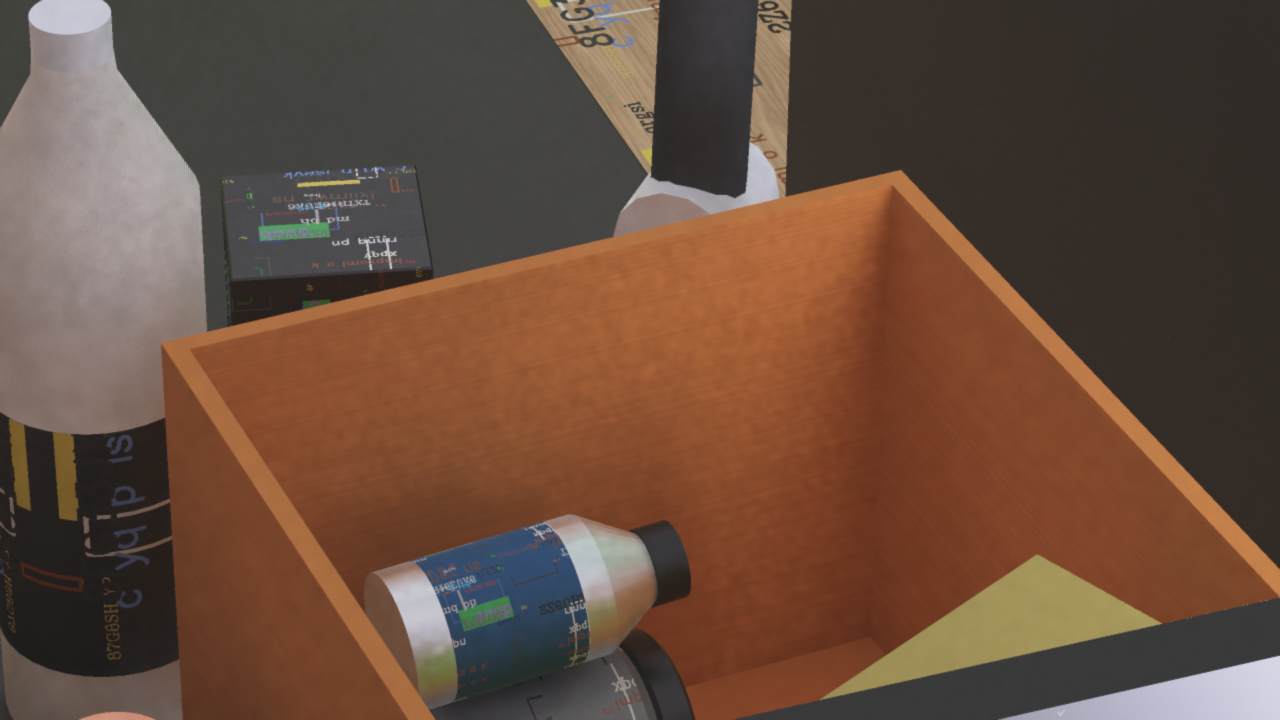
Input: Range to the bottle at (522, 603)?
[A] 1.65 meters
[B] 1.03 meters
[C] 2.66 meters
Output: A
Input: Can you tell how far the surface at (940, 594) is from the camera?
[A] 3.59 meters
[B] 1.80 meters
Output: B
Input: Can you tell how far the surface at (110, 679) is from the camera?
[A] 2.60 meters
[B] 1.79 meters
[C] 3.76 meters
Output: B
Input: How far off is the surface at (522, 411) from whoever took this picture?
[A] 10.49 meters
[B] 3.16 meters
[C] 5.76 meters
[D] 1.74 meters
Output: D
